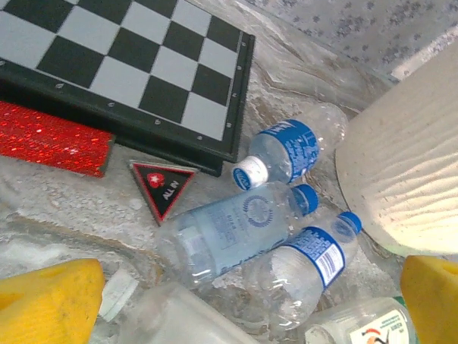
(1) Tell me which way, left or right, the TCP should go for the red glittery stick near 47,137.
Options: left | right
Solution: left
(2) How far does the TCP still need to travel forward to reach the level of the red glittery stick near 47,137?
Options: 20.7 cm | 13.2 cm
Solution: 13.2 cm
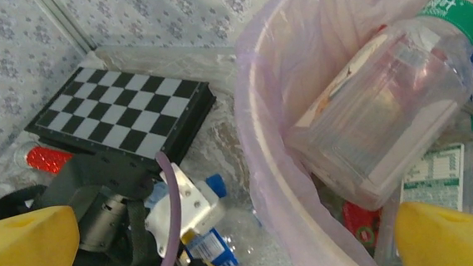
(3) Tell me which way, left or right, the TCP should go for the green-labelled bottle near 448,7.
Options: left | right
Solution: right
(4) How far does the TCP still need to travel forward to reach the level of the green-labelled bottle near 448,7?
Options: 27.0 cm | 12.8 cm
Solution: 12.8 cm
